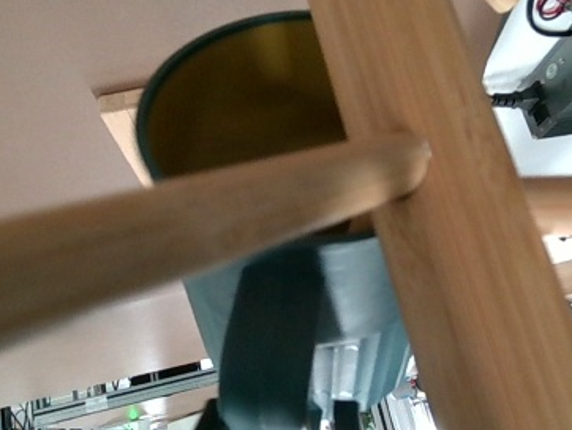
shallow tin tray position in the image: not in frame
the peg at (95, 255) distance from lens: 0.055 m
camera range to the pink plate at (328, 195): no pink plate in view
